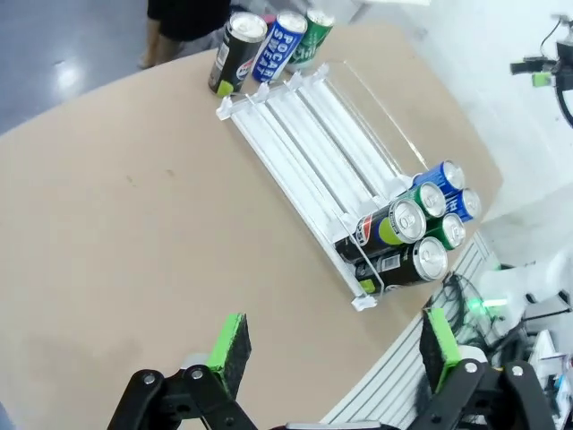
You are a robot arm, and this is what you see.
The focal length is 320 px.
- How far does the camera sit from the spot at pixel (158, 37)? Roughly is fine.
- 125 cm
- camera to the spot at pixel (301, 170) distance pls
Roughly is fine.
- 50 cm
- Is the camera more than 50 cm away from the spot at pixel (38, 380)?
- no
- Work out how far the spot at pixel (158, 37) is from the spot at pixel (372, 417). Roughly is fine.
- 162 cm
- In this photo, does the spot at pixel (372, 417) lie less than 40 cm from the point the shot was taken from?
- no
